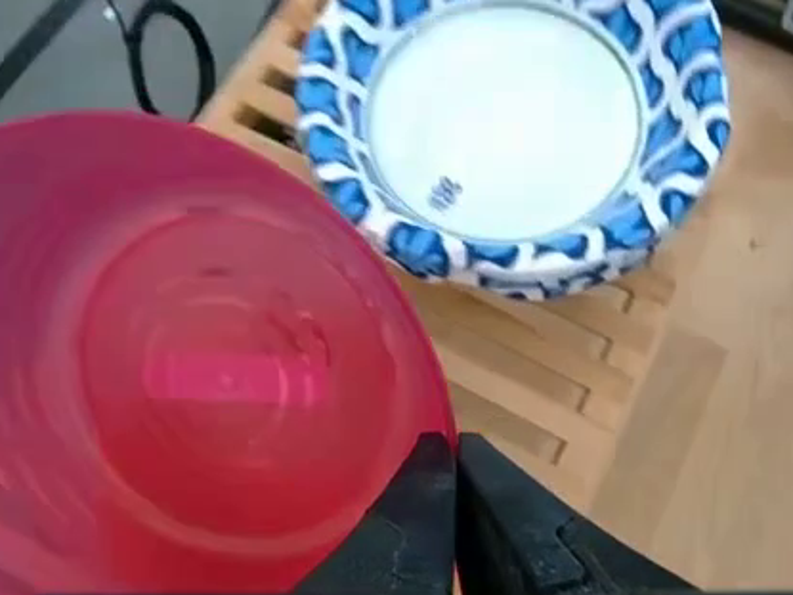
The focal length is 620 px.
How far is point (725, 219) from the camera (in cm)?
49.1
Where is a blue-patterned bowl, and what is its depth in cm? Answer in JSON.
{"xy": [518, 182], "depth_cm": 28.0}
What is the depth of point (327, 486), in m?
0.143
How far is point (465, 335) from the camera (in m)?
0.290
